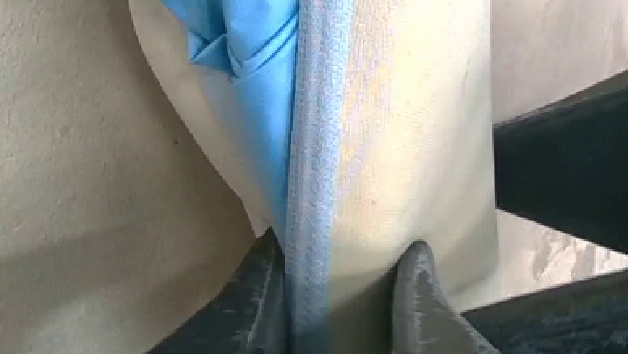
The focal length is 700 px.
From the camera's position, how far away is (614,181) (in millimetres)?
199

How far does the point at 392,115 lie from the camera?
11.7 centimetres

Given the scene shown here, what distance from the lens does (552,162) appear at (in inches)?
7.76

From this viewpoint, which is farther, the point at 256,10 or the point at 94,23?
the point at 94,23

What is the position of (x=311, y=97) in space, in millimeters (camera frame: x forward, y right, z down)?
(107, 0, -12)

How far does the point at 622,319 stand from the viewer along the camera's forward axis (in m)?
0.121

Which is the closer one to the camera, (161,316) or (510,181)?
(161,316)

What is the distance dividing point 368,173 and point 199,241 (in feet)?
0.222

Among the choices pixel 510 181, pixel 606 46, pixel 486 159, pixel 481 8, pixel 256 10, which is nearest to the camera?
pixel 256 10

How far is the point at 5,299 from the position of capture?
0.142m

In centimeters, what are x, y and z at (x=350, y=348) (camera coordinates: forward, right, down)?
(8.9, 0.5, 2.2)

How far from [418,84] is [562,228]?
113 mm

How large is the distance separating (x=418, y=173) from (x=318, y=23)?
0.035 metres

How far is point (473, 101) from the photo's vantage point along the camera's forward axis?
138mm

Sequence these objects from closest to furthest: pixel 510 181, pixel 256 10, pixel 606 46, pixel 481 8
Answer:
pixel 256 10
pixel 481 8
pixel 510 181
pixel 606 46

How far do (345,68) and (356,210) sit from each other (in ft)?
0.078

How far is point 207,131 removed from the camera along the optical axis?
131 millimetres

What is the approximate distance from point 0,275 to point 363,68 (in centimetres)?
8.2

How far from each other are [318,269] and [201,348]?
0.101 ft

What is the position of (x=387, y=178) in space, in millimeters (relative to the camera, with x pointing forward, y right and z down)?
(119, 13, 0)

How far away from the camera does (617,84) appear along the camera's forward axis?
192mm

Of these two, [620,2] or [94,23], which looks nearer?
[94,23]

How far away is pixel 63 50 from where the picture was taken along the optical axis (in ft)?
0.459
